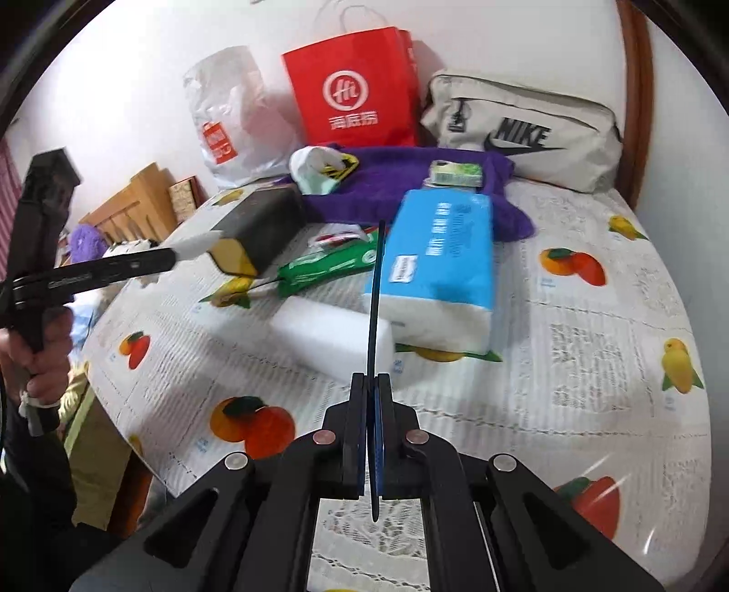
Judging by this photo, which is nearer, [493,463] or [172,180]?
[493,463]

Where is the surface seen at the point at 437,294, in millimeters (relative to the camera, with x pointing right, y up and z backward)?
(42, 10, -174)

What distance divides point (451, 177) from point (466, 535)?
40.2cm

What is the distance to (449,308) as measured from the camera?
0.569 ft

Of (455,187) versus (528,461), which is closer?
(528,461)

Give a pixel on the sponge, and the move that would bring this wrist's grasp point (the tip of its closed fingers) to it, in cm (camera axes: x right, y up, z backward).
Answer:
(328, 333), offset (-2.7, 2.2, -4.5)

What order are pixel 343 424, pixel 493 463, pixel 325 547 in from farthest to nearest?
1. pixel 325 547
2. pixel 343 424
3. pixel 493 463

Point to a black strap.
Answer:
(376, 292)

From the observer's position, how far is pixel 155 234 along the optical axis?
93.5cm

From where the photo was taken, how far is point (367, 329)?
0.169 meters

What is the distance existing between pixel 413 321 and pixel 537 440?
4.79 inches

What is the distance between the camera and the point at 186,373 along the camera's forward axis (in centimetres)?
23.5

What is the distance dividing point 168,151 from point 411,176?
3.071 feet

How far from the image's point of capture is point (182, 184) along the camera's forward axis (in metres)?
0.771

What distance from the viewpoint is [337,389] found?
20.4cm

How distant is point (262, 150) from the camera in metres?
0.482

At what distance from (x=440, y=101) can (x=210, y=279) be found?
47.4cm

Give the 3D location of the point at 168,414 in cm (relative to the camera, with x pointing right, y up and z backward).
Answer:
(-19.5, -10.1, -20.6)

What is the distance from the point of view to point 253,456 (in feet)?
0.573
